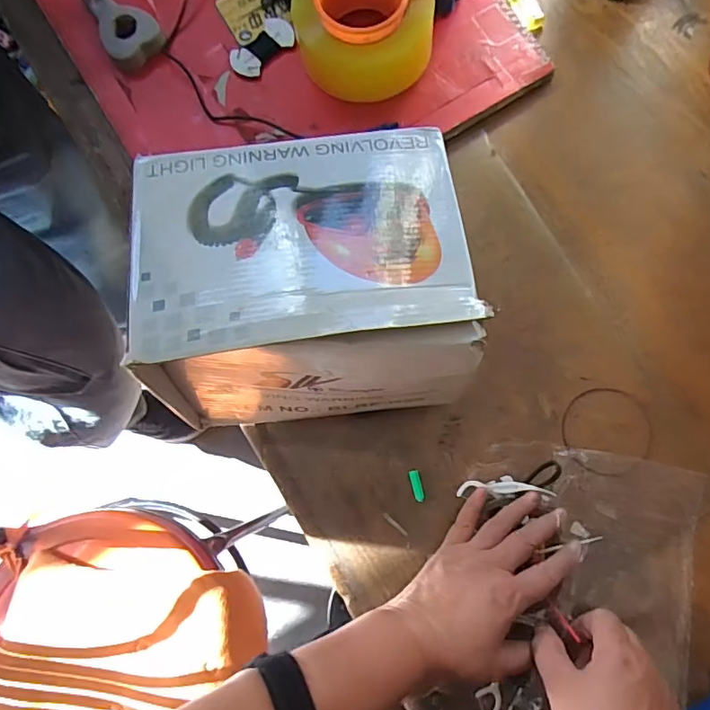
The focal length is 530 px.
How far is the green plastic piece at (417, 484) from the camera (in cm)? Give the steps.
Edge pixels: (412, 469), (420, 503)
Real size: about 2.8 cm
Size in pixels = sqrt((420 - 412)^2 + (503 - 469)^2) = 35 px
Depth = focal length * real size / size in pixels = 530 * 2.8 / 35 = 42.4 cm
